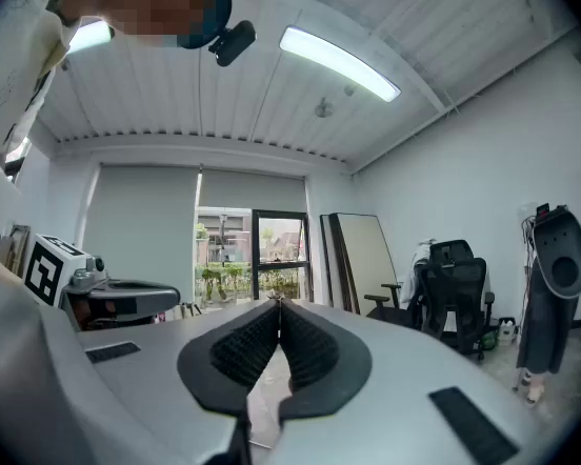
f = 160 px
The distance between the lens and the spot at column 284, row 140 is 2.38 m.
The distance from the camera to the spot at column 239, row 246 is 2.40 m.
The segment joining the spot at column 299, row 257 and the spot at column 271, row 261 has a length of 0.54 m.
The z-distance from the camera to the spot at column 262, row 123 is 1.98 m.
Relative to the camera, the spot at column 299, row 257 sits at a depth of 2.84 m.
